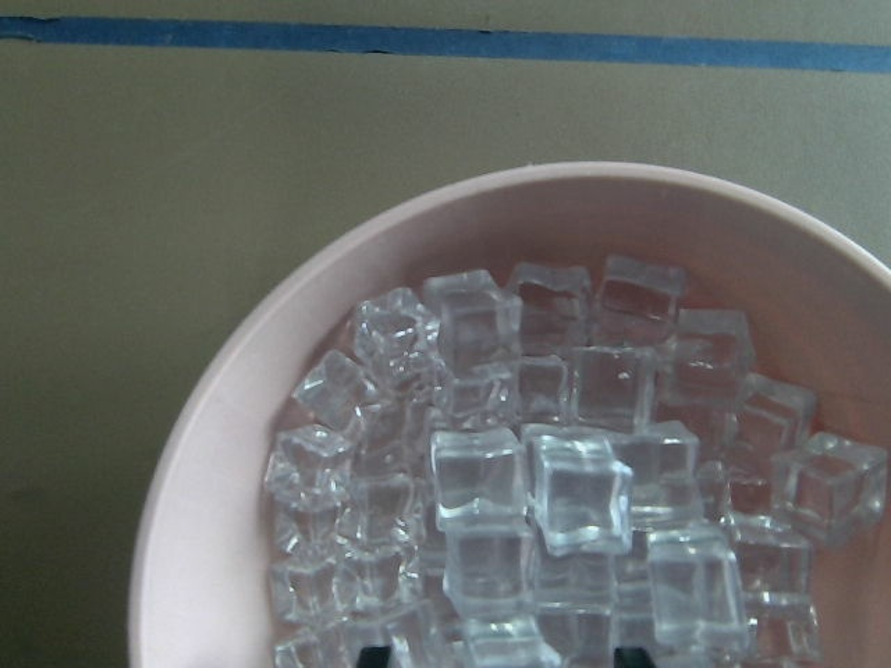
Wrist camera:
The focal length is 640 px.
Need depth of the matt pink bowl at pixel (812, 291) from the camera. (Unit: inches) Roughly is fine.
6 in

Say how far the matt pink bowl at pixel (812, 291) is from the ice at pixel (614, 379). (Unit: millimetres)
55 mm

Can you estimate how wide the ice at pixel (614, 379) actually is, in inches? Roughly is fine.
1 in

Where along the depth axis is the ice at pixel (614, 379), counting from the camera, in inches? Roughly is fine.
7 in

